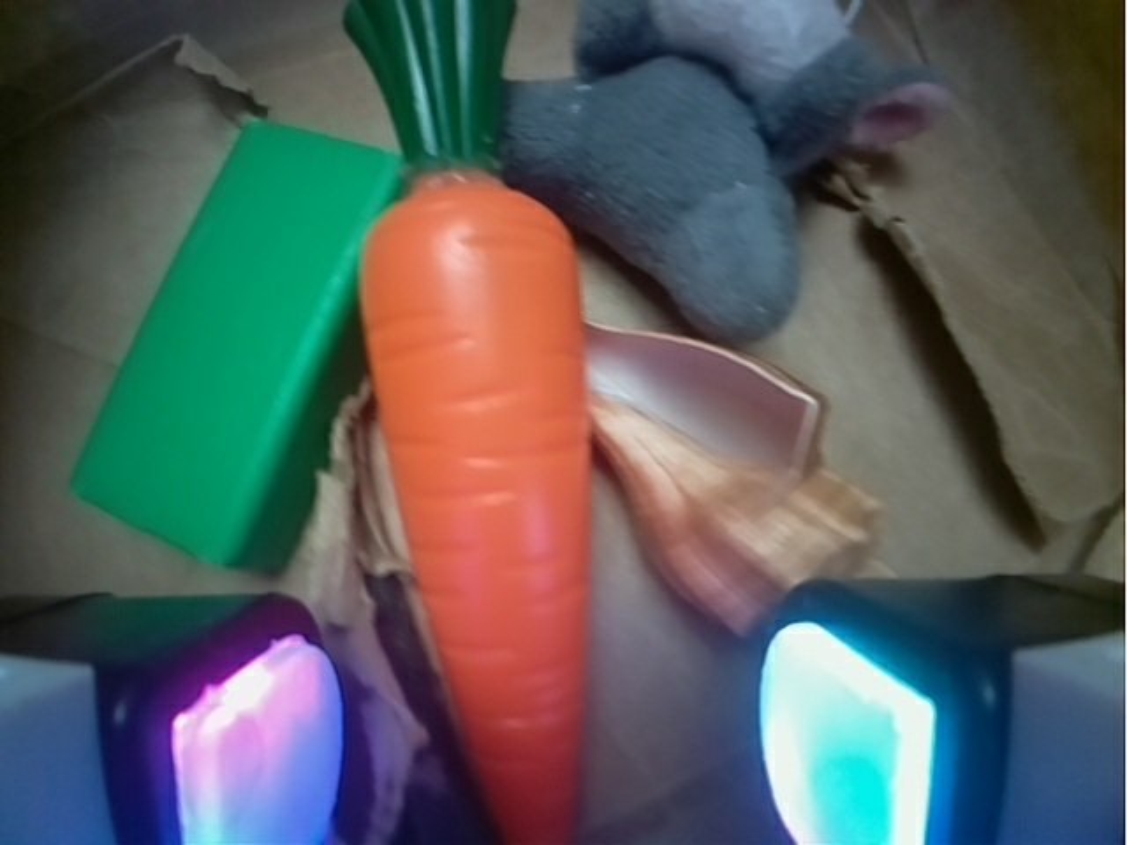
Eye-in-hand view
Depth estimate for the green block, please. I'd say 7.4 cm.
Exceeds 6 cm in width: the green block? True or false? False.
From the image, estimate how long the green block really is. I'd put the green block at 6.0 cm.
What's the range from the camera to the carrot? Around 6.5 cm.
What depth does the camera see the grey plush bunny at? Depth: 8.0 cm.
